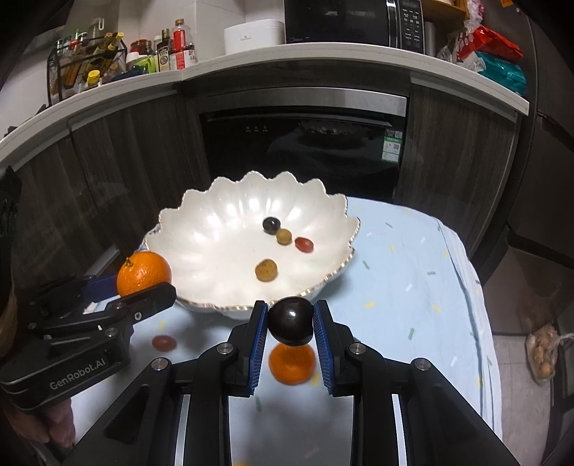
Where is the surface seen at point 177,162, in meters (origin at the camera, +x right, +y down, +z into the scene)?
(-0.353, -0.268, 0.591)

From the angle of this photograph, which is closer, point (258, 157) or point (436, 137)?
point (436, 137)

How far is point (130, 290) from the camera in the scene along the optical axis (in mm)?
120

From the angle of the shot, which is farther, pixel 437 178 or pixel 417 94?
pixel 437 178

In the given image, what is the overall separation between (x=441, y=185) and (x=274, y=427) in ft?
2.003

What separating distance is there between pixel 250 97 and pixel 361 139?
309 millimetres

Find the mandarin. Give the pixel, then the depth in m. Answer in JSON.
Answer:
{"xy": [144, 273], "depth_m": 0.125}

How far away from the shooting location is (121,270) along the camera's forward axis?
125mm

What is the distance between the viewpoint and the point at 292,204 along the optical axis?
37.1 centimetres

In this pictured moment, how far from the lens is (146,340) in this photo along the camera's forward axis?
212mm

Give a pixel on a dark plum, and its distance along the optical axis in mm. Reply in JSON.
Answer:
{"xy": [291, 321], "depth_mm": 109}

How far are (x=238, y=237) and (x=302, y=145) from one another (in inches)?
13.31

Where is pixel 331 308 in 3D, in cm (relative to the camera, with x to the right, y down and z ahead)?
(4.9, 7.2, 24.9)

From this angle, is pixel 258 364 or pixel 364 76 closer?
pixel 258 364

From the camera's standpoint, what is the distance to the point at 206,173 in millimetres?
698

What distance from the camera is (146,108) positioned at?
0.407 m

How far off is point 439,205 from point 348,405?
55.7 centimetres

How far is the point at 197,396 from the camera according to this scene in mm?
49

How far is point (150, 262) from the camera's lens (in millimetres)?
132
